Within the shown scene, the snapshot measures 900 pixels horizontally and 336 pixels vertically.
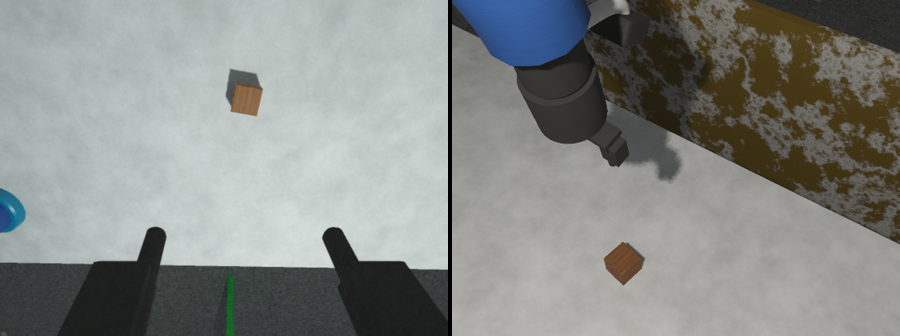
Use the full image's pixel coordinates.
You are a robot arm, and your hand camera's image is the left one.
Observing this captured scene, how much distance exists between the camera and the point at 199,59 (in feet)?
1.041

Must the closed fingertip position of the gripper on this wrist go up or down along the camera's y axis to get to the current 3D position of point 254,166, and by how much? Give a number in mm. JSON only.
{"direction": "up", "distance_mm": 29}

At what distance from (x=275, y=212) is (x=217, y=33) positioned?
0.954 ft

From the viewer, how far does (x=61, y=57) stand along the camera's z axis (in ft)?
1.060

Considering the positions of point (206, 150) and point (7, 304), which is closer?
point (206, 150)

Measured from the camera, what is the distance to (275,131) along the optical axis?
35.5 cm

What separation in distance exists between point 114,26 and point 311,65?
262 mm

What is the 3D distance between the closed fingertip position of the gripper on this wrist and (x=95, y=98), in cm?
34.1

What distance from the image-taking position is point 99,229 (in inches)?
17.69

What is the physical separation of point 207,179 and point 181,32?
216 mm

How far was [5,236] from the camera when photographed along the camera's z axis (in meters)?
0.467

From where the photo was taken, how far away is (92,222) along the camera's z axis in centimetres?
44.3

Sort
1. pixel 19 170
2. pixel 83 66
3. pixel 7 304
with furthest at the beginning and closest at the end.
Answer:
pixel 7 304
pixel 19 170
pixel 83 66

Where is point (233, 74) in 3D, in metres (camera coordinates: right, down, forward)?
(0.013, -0.127, 0.323)

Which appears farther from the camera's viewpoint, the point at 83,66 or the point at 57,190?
the point at 57,190

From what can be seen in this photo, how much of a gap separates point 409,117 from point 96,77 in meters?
0.446

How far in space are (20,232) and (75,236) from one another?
10.8cm

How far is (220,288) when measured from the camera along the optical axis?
166.9 cm

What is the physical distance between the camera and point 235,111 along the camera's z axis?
0.310 meters

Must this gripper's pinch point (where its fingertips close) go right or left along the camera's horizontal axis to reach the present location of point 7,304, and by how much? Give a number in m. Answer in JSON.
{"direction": "left", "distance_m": 1.689}

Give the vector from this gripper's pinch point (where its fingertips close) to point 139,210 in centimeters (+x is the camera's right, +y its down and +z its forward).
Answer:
(-16.0, 5.0, 33.2)

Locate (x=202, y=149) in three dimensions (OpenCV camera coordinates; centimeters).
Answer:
(-3.5, -2.9, 37.2)

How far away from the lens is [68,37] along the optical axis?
12.28 inches

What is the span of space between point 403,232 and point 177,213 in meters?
0.407

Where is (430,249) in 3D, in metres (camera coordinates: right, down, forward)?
(0.381, 0.151, 0.439)

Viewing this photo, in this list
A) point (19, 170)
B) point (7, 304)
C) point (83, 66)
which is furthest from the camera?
point (7, 304)

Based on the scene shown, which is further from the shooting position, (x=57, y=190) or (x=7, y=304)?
(x=7, y=304)
